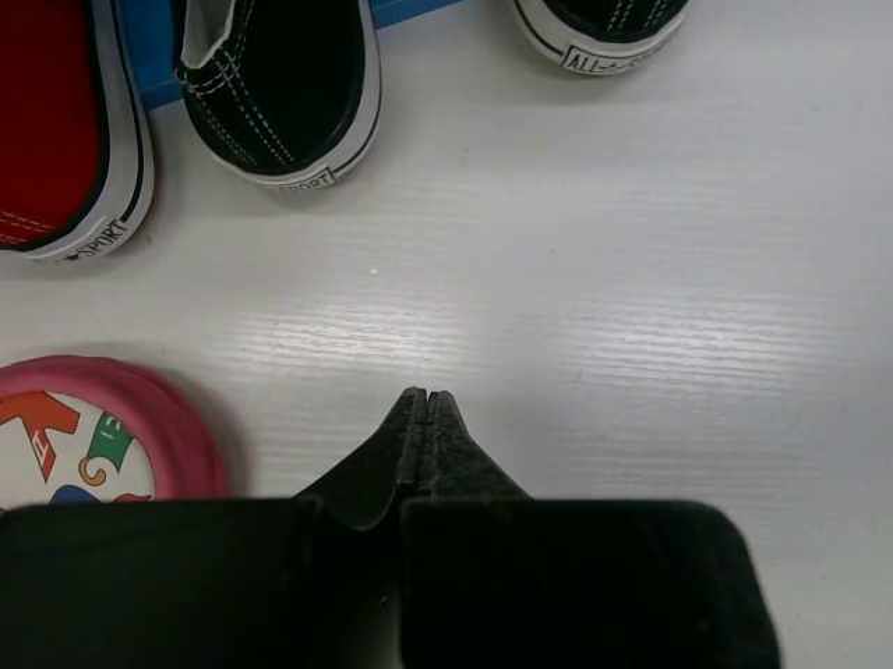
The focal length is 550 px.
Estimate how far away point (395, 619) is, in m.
0.062
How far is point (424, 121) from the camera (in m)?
0.211
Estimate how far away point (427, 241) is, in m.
0.207
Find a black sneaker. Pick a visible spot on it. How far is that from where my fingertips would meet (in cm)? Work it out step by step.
Where the fingertips would meet: pixel (428, 401), depth ≈ 14.9 cm
Black sneaker: pixel (596, 38), depth ≈ 17.1 cm
Forward = object depth - fingertip depth = 17.1 - 14.9 = 2.2 cm
Right of the fingertips ≈ 5.2 cm
Down from the fingertips ≈ -11.2 cm
Distance = √(forward² + right² + down²) = √(2.2² + 5.2² + (-11.2)²) = 12.5 cm
